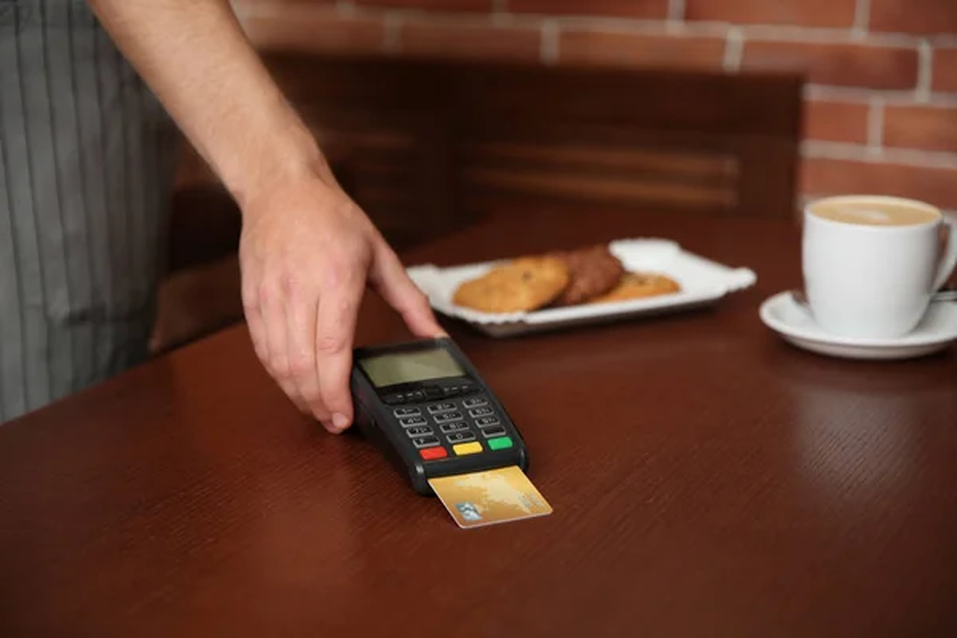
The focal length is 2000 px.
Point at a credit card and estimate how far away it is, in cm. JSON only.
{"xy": [490, 496], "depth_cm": 115.6}
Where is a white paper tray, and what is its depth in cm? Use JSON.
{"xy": [629, 252], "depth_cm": 158.9}
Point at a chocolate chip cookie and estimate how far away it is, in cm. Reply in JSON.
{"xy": [515, 286], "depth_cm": 143.8}
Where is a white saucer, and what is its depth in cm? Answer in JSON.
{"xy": [860, 348], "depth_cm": 135.8}
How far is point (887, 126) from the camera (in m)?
2.246
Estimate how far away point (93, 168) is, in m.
1.540
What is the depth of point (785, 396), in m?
1.308
